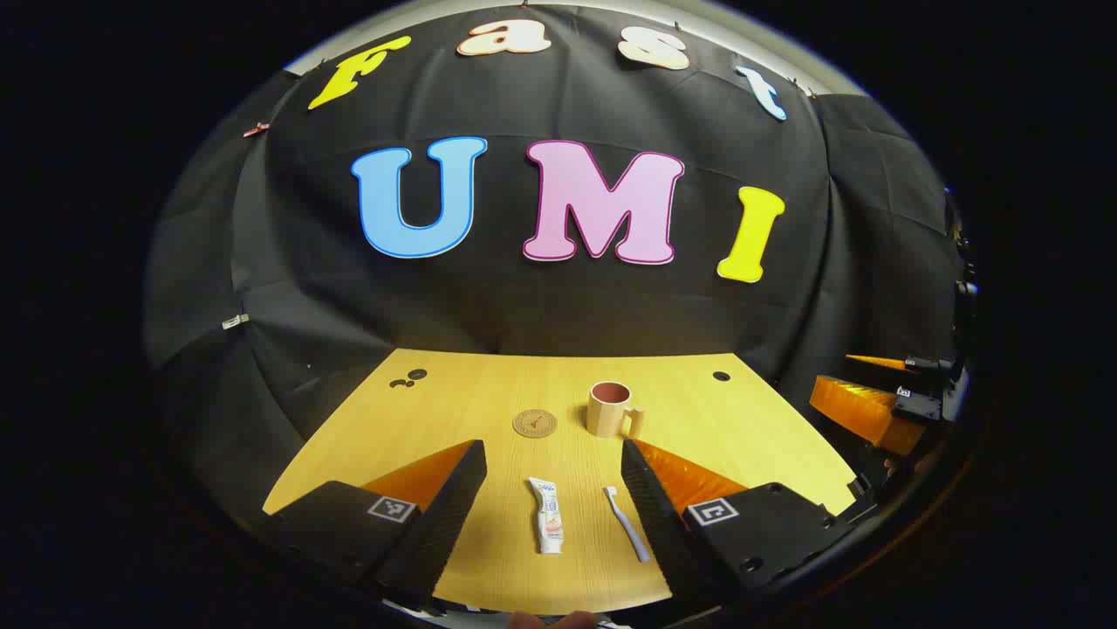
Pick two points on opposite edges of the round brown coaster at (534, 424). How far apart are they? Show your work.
Real size ≈ 8.9 cm
Edge pixels: (512, 423), (557, 423)
Size in the image = 557 - 512 = 45 px
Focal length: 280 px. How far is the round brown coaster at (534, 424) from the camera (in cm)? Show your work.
Depth = focal length · real size / size in the image = 280 · 8.9 / 45 = 55.4 cm
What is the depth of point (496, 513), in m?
0.308
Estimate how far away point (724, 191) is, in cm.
54.2
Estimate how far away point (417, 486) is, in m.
0.086
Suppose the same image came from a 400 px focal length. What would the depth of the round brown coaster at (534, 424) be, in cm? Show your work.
Depth = focal length · real size / size in the image = 400 · 8.9 / 45 = 79.1 cm
